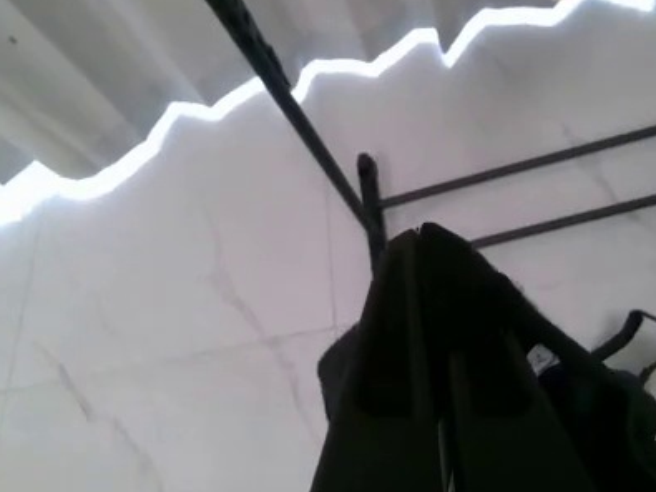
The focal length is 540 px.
Relative to the camera, the spot at (30, 83) sits at a depth of 48 inches.
The real-world distance between the spot at (30, 83) and the spot at (394, 63) is approximately 31 inches.
The camera depth at the spot at (394, 63) is 49 inches.
From the lens, the spot at (155, 331) is about 46 inches away.
